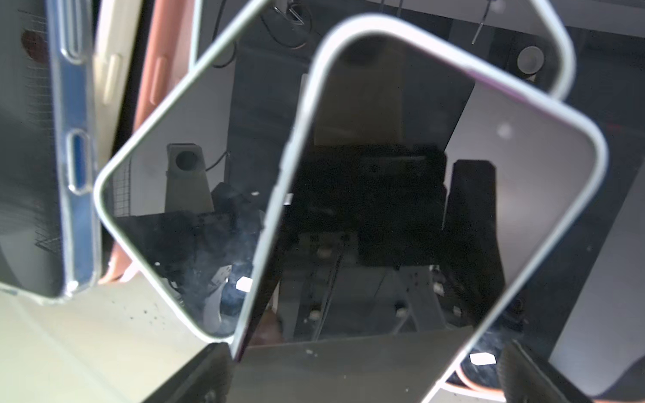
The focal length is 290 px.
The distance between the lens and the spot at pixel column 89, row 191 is 11.8 centimetres.
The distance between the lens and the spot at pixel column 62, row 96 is 10.5 centimetres.
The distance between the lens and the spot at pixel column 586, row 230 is 8.6 centimetres.
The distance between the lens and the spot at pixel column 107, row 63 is 10.9 centimetres.
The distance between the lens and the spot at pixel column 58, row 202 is 11.6 centimetres.
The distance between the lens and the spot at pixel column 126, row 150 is 11.2 centimetres.
